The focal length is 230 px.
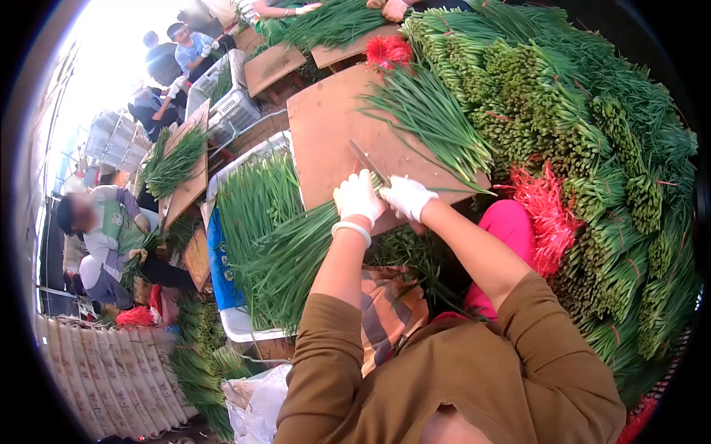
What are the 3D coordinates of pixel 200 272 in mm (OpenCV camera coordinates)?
(-763, 230, 848)

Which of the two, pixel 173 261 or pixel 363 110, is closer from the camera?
pixel 363 110

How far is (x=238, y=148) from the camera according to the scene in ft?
4.303

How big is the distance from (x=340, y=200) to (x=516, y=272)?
0.355m

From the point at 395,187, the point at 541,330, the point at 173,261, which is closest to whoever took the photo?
the point at 541,330

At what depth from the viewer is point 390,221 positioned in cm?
54.9

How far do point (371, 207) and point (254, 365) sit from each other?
97.5 centimetres

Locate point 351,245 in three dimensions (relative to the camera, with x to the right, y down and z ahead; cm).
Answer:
(-2.1, 3.8, 37.9)

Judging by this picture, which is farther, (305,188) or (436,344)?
(305,188)

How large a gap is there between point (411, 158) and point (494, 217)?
24.5cm

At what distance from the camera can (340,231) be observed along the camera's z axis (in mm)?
410

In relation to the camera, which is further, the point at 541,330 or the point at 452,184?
the point at 452,184

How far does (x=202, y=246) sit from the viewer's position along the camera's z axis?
862 millimetres

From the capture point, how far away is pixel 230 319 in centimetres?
65.4

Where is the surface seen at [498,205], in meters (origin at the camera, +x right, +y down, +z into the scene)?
(0.283, -0.036, 0.418)

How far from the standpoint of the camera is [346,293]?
327 millimetres

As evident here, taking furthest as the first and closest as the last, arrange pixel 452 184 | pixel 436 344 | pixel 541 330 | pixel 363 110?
pixel 363 110 > pixel 452 184 > pixel 436 344 > pixel 541 330

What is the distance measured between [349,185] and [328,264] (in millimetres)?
198

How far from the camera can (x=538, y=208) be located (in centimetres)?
35.1

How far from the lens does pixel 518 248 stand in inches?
14.65

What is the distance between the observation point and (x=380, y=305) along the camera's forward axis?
1.528 ft

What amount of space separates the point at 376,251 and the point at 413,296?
26.3 cm

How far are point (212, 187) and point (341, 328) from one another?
2.772ft
